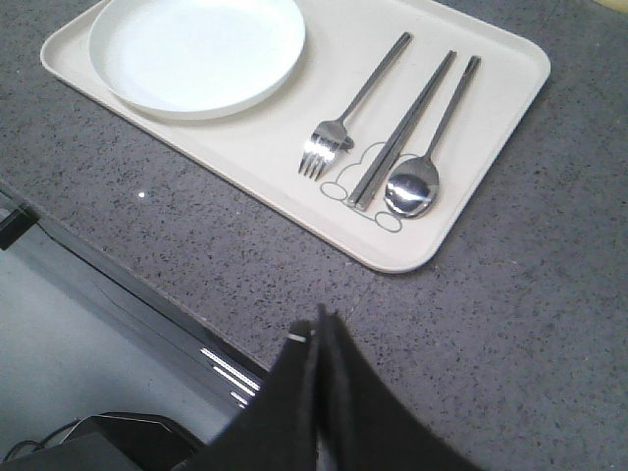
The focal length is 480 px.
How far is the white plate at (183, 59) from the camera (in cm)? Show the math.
Actual size ~ 17.2 cm
Opposite edges: (90, 59), (296, 59)
Size in the image = 296 - 90 = 206 px
Depth = focal length * actual size / size in the image = 480 * 17.2 / 206 = 40.1 cm
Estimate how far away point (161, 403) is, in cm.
102.3
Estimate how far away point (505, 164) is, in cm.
37.4
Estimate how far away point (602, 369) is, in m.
0.295
